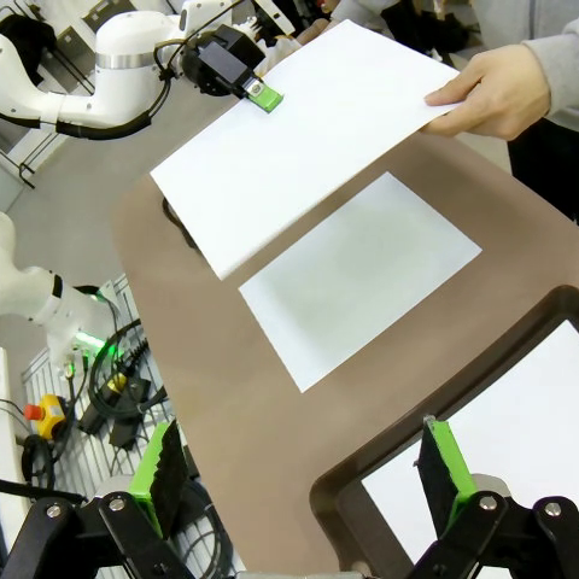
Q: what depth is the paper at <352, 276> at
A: Depth: 590 mm.
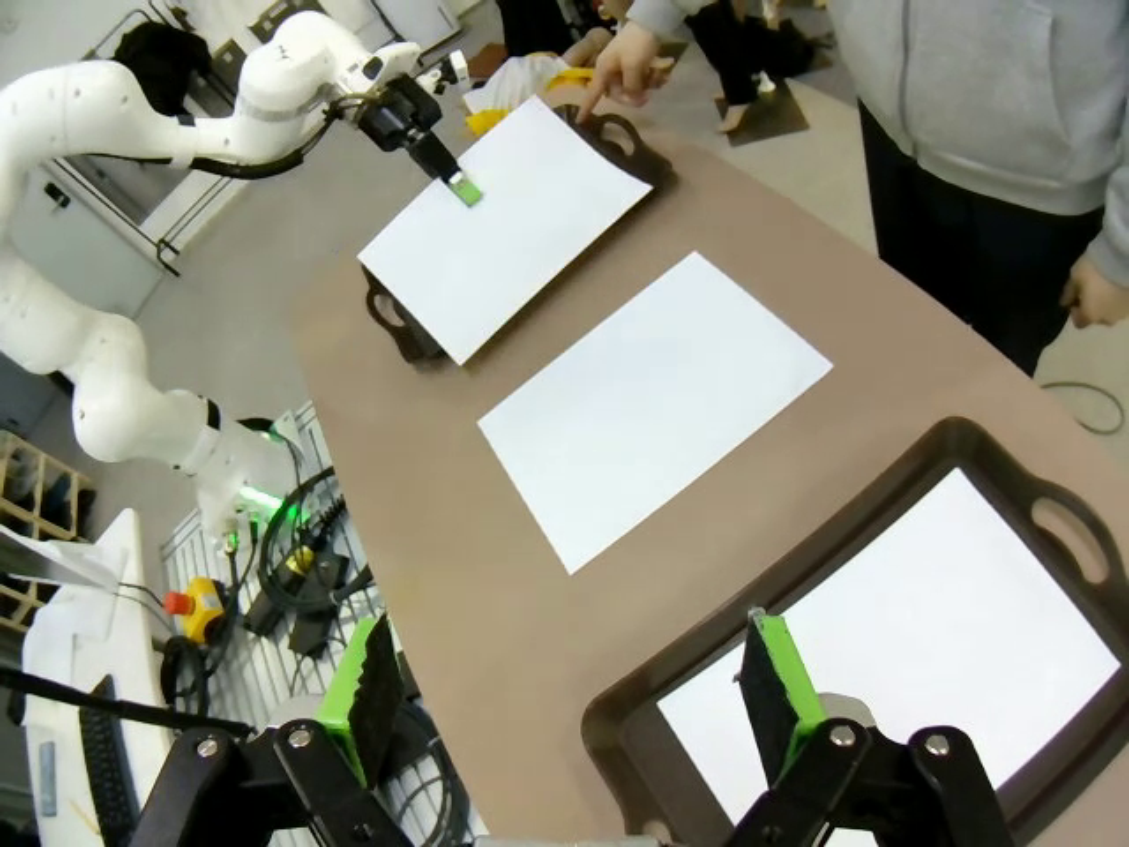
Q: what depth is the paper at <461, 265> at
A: Depth: 719 mm.
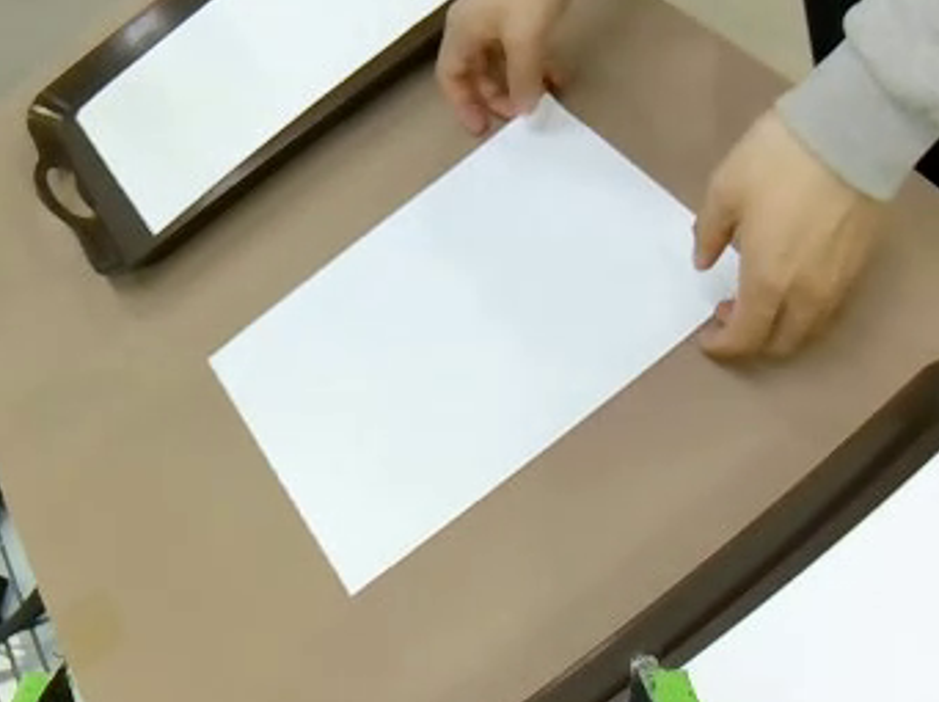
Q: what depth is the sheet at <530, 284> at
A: Depth: 589 mm.
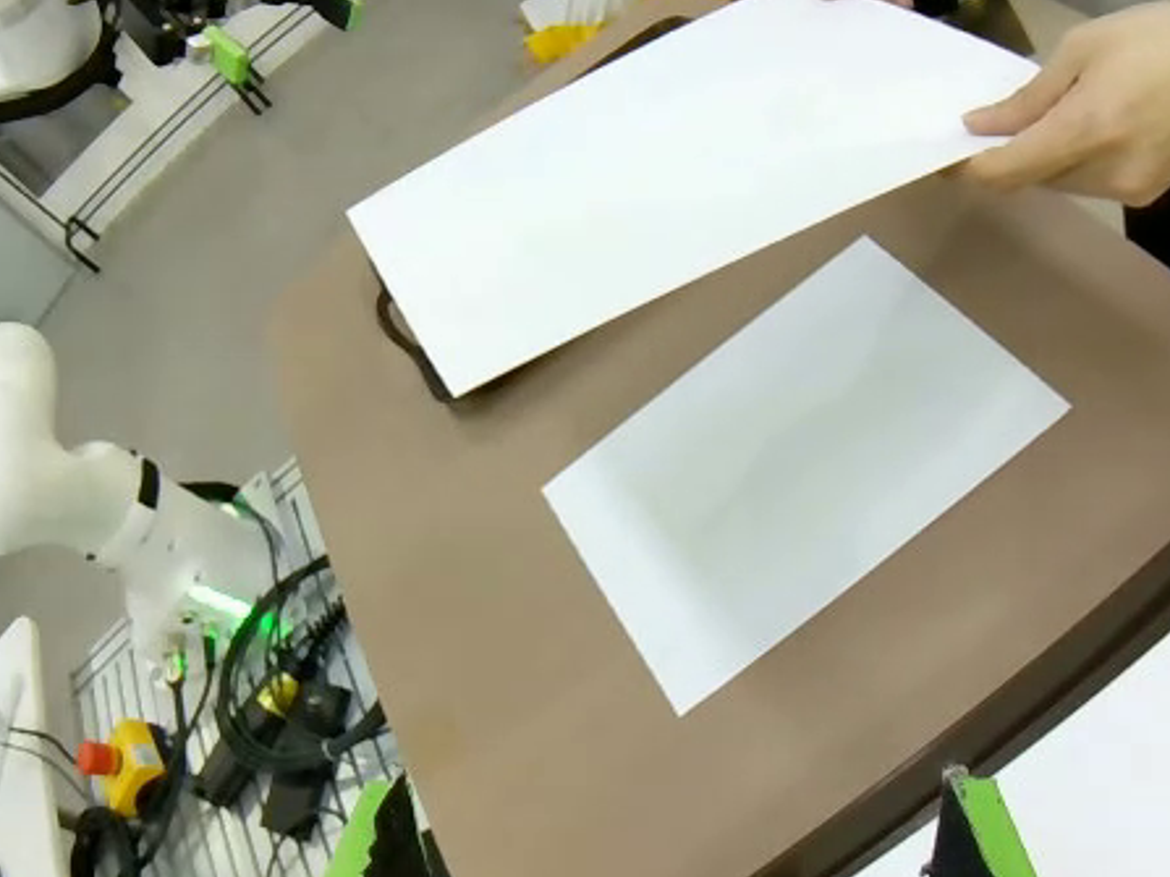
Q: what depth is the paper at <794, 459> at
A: Depth: 590 mm.
